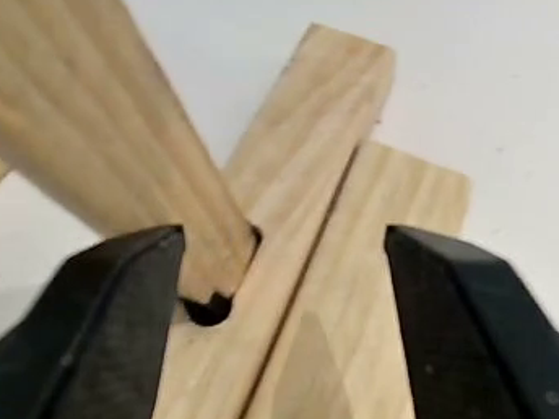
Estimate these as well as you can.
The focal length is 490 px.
the inner leg at <296, 127> camera distance (metres)	0.164
the surface at <132, 260> camera distance (metres)	0.076
the surface at <462, 140> camera distance (metres)	0.177
the surface at <125, 172> camera distance (metres)	0.091
the surface at <44, 124> camera distance (metres)	0.073
the surface at <168, 307> camera distance (metres)	0.091
camera proximity the surface at <244, 354> vs the surface at <137, 116>	surface at <137, 116>
distance the inner leg at <296, 127> to the surface at <244, 354> (metres)	0.078
